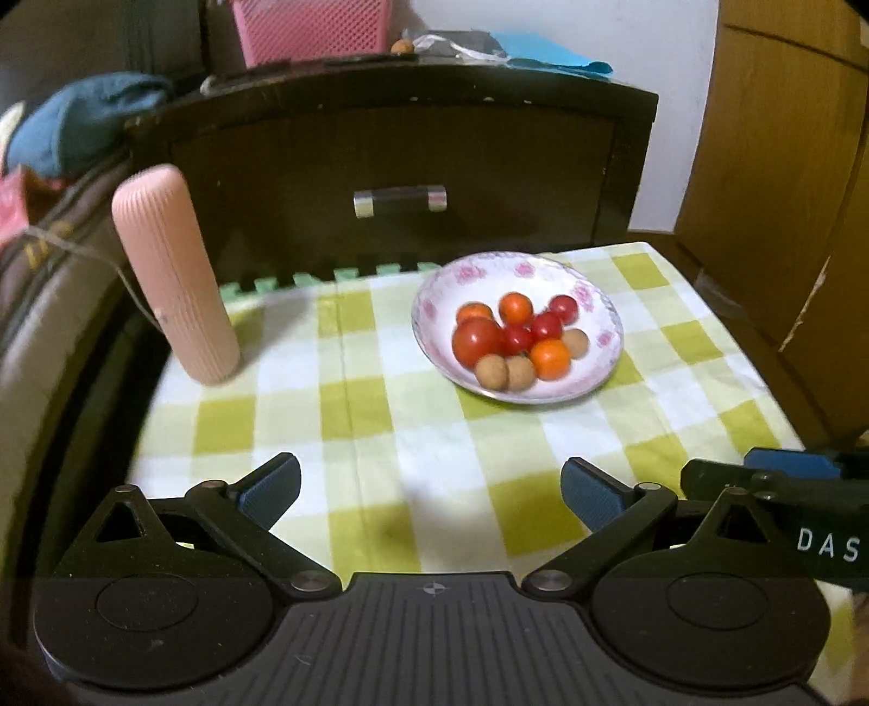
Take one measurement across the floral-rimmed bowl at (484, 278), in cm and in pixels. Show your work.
Real span ≈ 18.2 cm
Opposite edges: (413, 301), (620, 353)
Span in pixels = √((620 − 413)² + (353 − 301)²) = 213 px
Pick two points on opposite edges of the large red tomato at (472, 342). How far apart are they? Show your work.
Real span ≈ 4.2 cm
Opposite edges: (453, 352), (501, 328)
Span in pixels = √((501 − 453)² + (352 − 328)²) = 54 px
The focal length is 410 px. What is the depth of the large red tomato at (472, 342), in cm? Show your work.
Distance from the camera = focal length × real span / span in pixels = 410 × 4.2 / 54 = 31.9 cm
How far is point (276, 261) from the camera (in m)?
0.412
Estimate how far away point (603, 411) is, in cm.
31.2
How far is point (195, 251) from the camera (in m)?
0.250
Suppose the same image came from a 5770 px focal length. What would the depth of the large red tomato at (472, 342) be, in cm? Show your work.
Distance from the camera = focal length × real span / span in pixels = 5770 × 4.2 / 54 = 448.8 cm
